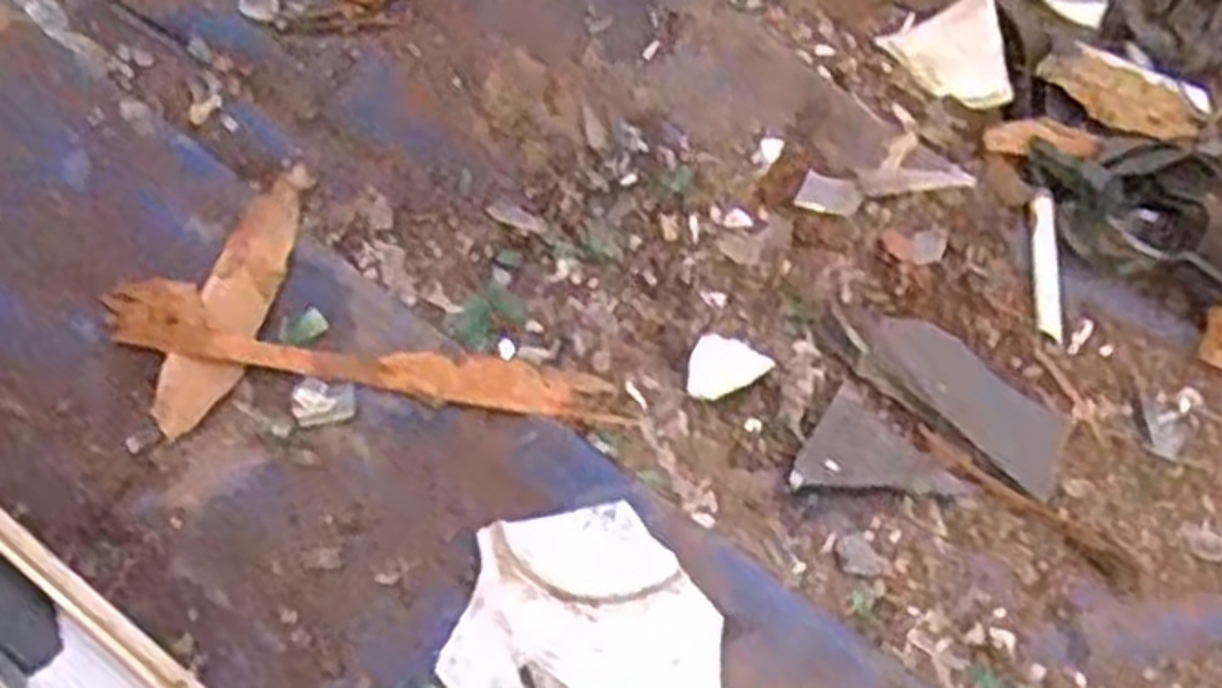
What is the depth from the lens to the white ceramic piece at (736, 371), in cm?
50.1
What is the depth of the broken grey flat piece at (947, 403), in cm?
50.0
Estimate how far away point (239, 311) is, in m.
0.49
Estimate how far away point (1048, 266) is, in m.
0.52
